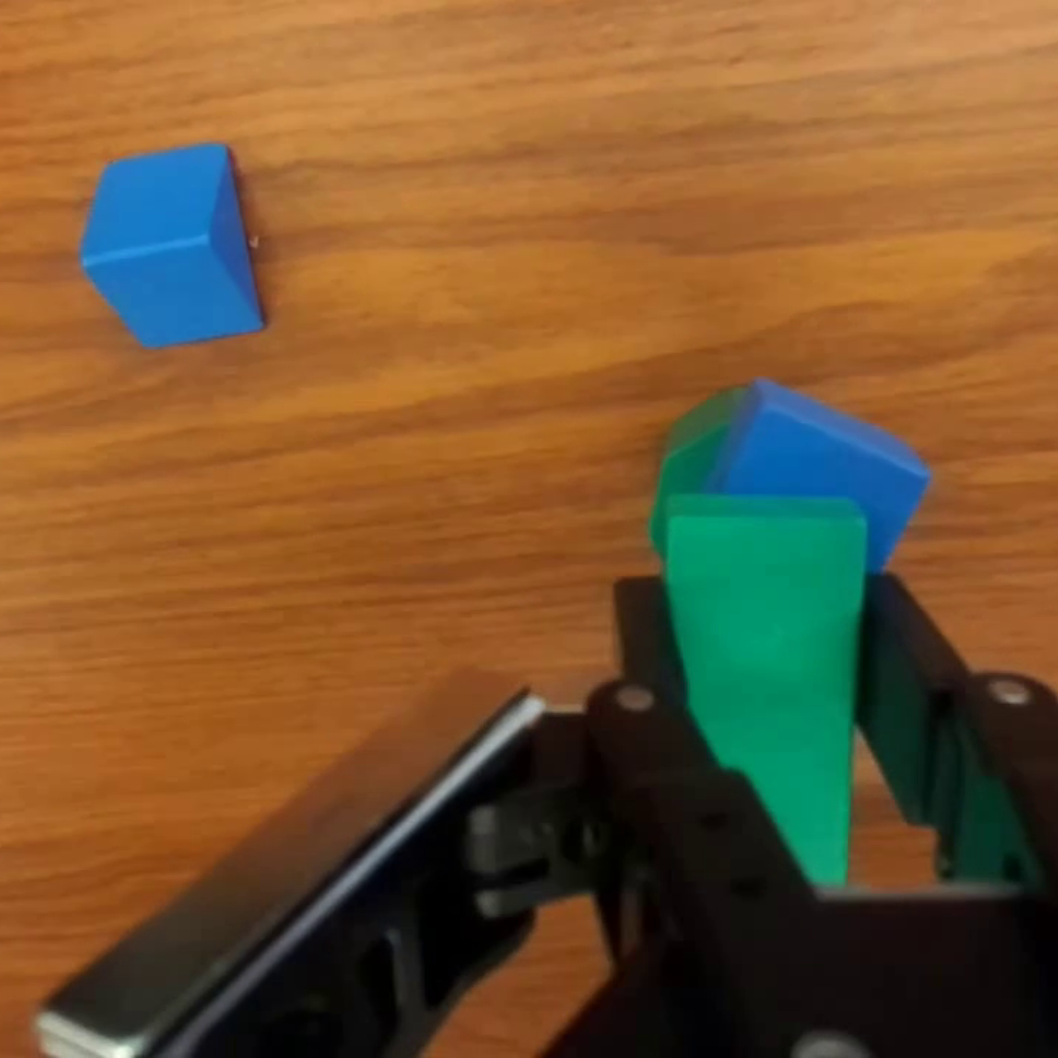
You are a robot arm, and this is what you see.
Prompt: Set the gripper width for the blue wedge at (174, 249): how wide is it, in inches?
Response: 1.3 in.

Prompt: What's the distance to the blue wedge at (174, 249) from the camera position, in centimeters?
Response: 22.1 cm.

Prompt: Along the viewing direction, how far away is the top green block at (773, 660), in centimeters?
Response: 15.9 cm.

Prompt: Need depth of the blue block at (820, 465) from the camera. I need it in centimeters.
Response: 17.5 cm.

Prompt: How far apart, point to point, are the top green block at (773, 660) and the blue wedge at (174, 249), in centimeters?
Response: 15.0 cm.

